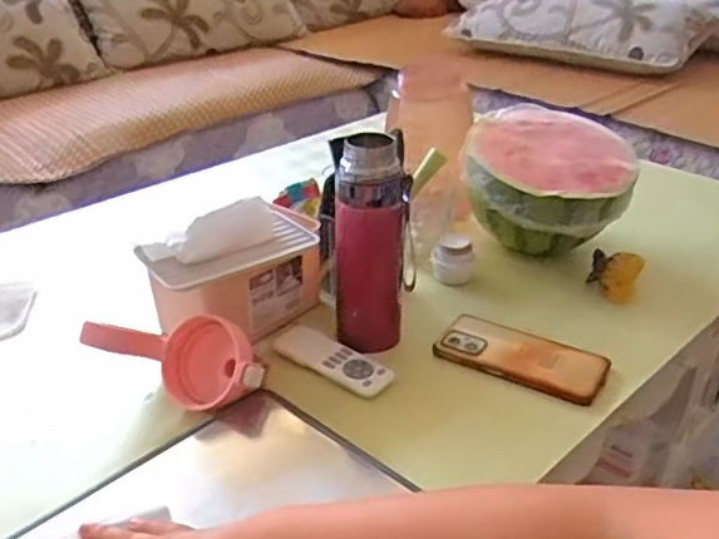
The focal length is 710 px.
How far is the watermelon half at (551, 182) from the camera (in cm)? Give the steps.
Edges: (462, 170), (639, 170)
Actual span across the view ~ 22.2 cm
Apparent span = 639 - 462 = 177 px
Depth = focal length * actual span / apparent span = 710 * 22.2 / 177 = 89.1 cm
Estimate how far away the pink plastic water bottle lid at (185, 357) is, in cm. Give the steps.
Edges: (81, 343), (246, 335)
Actual span across the view ~ 15.3 cm
Apparent span = sqrt((246 - 81)**2 + (343 - 335)**2) = 165 px
Depth = focal length * actual span / apparent span = 710 * 15.3 / 165 = 65.8 cm
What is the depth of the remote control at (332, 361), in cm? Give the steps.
Edges: (280, 334), (386, 388)
Actual span across the view ~ 12.1 cm
Apparent span = sqrt((386 - 280)**2 + (388 - 334)**2) = 119 px
Depth = focal length * actual span / apparent span = 710 * 12.1 / 119 = 72.2 cm
